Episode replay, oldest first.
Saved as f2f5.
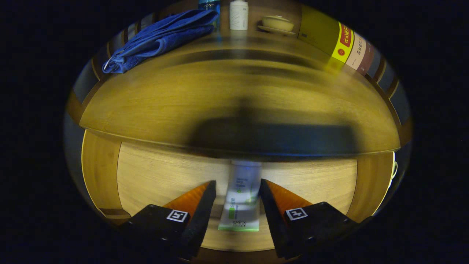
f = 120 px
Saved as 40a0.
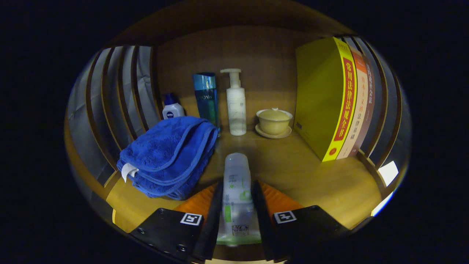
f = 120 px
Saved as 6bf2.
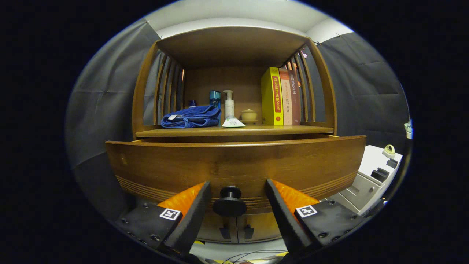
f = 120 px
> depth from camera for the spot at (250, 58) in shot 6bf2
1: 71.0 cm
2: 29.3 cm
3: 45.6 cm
3
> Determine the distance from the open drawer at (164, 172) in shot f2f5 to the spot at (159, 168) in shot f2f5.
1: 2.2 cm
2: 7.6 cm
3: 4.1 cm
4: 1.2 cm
4
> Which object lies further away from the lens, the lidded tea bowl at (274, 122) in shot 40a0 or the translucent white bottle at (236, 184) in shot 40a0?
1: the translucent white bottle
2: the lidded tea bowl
2
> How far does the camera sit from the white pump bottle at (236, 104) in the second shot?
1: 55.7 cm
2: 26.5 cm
2
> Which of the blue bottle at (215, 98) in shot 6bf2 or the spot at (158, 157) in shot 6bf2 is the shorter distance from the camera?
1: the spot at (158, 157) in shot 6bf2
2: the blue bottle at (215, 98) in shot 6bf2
1
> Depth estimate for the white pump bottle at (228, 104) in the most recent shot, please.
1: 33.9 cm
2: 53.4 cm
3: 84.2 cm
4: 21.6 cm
2
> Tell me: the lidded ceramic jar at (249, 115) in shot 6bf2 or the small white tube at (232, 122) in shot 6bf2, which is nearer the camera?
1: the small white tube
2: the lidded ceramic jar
1
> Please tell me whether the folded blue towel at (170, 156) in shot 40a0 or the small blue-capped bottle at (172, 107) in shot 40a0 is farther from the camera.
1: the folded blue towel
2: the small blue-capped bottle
2
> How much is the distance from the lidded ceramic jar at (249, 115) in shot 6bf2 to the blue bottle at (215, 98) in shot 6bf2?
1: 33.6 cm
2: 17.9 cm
2
